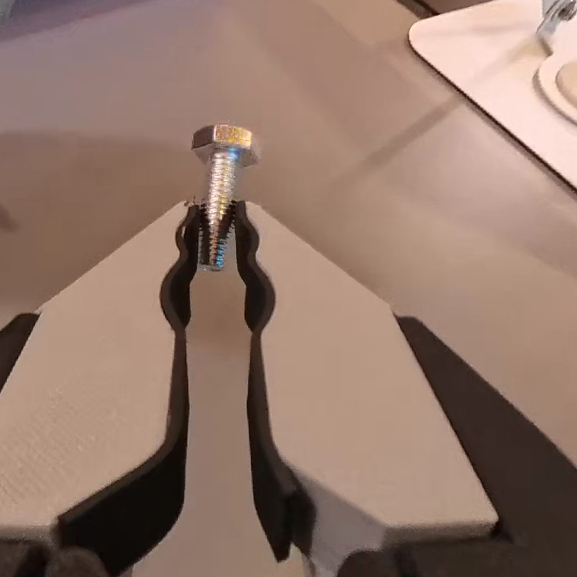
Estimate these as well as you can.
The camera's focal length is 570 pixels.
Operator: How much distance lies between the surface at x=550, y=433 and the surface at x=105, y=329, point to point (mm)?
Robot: about 215 mm
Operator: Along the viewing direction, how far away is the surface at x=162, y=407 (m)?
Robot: about 0.077 m
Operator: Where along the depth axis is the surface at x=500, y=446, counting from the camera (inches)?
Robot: about 3.1 in
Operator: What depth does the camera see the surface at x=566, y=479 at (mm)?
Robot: about 75 mm
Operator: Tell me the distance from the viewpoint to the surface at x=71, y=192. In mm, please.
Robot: about 257 mm
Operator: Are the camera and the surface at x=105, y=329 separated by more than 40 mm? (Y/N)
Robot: Y
